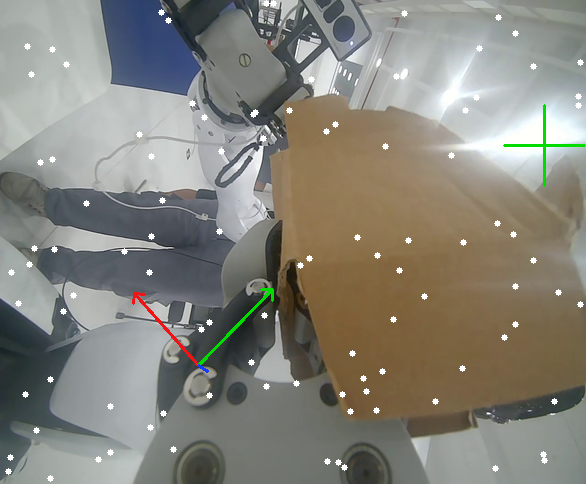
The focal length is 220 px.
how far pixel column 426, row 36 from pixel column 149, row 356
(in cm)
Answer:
752.9 centimetres
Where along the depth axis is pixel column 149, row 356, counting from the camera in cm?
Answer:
37.5 centimetres
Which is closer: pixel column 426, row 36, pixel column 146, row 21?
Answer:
pixel column 146, row 21
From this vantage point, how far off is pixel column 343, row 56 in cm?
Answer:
18.7 centimetres
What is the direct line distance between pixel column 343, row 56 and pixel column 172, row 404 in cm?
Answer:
25.9 centimetres
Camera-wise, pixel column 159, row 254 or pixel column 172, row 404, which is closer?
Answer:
pixel column 172, row 404
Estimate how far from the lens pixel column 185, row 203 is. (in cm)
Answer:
90.3 centimetres
